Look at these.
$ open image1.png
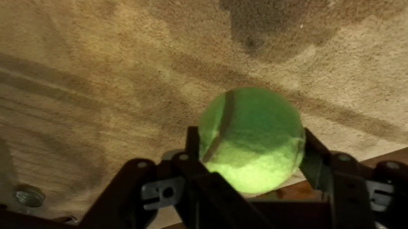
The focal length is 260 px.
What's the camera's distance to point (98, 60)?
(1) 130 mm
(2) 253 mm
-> (2) 253 mm
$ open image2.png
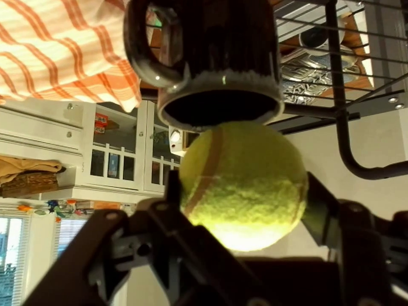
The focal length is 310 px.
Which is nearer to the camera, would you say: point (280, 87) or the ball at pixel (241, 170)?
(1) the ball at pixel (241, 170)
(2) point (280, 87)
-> (1) the ball at pixel (241, 170)
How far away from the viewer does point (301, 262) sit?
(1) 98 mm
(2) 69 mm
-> (1) 98 mm
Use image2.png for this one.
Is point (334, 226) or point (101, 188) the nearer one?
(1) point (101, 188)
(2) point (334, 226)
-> (2) point (334, 226)
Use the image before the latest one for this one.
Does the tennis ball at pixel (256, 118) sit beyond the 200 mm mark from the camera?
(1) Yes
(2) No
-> (2) No
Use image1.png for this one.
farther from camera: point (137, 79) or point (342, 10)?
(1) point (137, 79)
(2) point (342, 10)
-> (1) point (137, 79)
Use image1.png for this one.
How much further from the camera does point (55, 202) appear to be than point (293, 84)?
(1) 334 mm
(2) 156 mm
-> (2) 156 mm
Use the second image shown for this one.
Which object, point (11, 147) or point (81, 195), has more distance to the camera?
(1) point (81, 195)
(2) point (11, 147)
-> (1) point (81, 195)
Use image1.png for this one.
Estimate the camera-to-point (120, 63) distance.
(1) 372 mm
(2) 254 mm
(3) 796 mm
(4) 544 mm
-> (2) 254 mm
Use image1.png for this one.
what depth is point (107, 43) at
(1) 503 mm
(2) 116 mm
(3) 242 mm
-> (3) 242 mm
